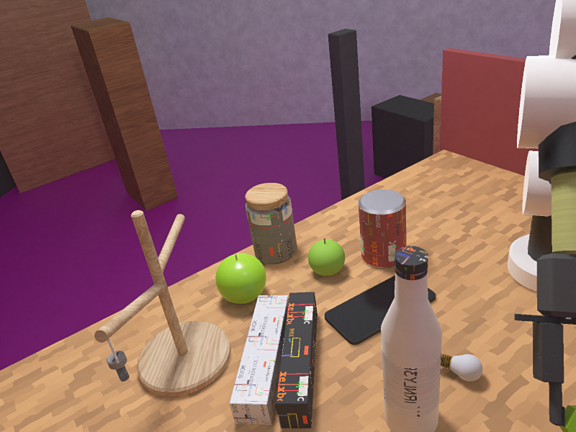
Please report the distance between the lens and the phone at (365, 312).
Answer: Around 72.1 centimeters.
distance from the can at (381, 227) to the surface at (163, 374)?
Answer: Just about 37.9 centimeters.
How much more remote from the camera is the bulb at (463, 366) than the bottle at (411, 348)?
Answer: Something like 11.5 centimeters.
